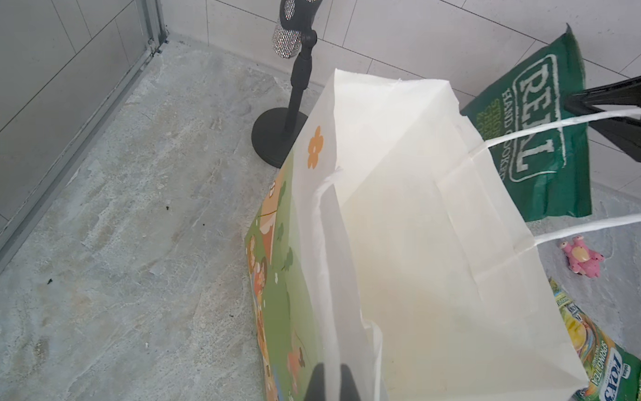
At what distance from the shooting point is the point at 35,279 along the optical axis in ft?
1.142

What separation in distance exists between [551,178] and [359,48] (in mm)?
394

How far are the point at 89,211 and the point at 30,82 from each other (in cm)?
15.5

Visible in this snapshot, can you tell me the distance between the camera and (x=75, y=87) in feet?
1.431

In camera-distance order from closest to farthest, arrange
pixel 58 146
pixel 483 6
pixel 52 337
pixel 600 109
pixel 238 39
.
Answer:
pixel 600 109
pixel 52 337
pixel 58 146
pixel 483 6
pixel 238 39

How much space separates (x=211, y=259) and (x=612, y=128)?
44.8 cm

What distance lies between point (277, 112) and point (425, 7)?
0.947 ft

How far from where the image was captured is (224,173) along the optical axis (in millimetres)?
457

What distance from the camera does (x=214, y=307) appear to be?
37.2 cm

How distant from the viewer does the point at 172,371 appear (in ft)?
1.101

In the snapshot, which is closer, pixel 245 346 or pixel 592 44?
pixel 245 346

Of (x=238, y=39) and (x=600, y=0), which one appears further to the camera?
(x=238, y=39)

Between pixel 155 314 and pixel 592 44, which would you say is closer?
pixel 155 314

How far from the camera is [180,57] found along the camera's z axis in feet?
1.786

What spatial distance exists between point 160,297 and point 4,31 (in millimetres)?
305

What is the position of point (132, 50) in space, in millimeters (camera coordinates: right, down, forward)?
(-304, -229, 514)

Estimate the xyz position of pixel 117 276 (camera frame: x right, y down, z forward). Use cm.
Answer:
(-22.9, 8.0, 36.6)

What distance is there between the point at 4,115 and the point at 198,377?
1.140 ft

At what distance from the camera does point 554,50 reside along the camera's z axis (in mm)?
333

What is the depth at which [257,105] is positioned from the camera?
20.95 inches

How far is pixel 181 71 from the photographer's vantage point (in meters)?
0.530

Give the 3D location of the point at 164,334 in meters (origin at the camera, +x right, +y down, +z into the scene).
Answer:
(-0.169, 0.135, 0.349)

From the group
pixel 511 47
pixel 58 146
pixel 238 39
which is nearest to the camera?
pixel 58 146
